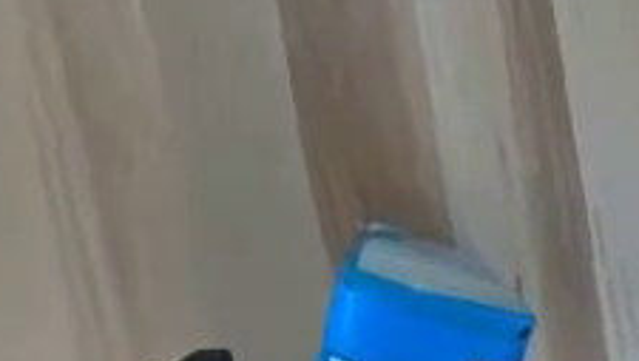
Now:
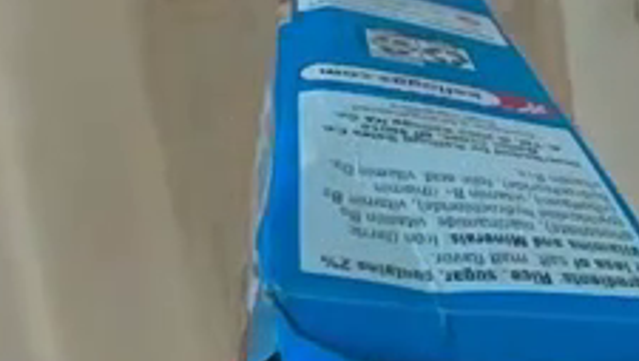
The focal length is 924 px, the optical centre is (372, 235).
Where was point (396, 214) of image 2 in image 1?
out of view
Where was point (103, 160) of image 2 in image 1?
out of view
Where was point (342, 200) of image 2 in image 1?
out of view
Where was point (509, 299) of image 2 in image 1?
moved
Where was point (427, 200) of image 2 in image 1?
out of view
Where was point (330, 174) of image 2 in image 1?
out of view
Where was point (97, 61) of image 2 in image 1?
out of view
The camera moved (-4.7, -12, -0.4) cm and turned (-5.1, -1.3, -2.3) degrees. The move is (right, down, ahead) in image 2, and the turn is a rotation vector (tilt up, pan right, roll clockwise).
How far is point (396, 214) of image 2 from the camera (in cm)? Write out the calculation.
Match in image 1: out of view, so can't triangulate
Estimated depth ≈ 9.1 cm
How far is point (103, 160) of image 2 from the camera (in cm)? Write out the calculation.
Match in image 1: out of view, so can't triangulate
Estimated depth ≈ 29.9 cm
